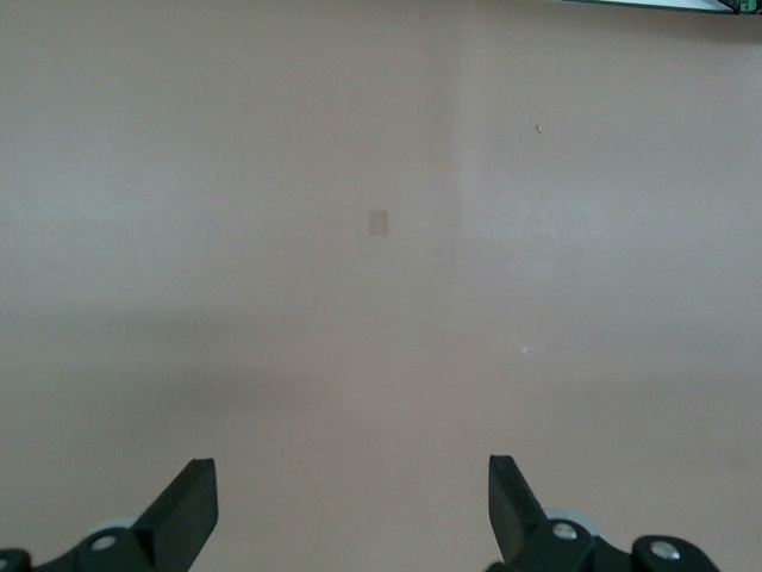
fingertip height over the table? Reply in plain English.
To bring its tips level with the table, the hand must descend 415 millimetres.
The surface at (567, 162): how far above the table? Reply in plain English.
Relative to the table, the height of the surface at (567, 162) is 0 millimetres.
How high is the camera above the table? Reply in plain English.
The camera is 574 millimetres above the table.
